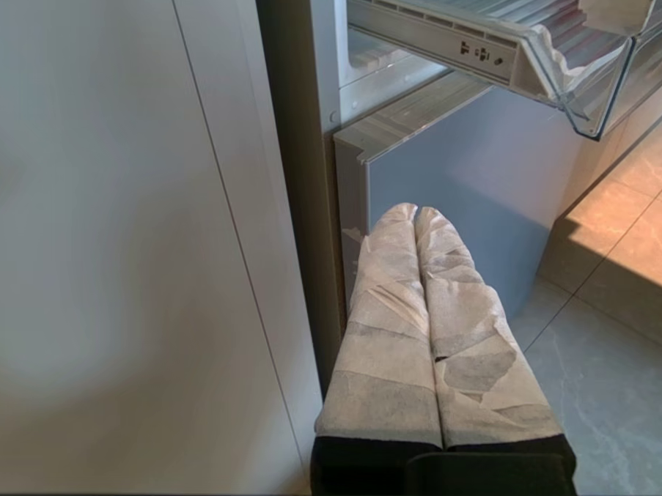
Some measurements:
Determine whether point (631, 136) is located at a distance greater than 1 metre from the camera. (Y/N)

Y

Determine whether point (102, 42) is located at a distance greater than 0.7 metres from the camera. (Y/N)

N

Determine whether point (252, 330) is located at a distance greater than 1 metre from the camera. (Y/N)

N

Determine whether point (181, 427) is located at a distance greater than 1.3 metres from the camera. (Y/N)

N

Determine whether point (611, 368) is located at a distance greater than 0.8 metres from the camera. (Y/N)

Y

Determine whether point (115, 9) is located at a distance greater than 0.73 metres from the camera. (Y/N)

N

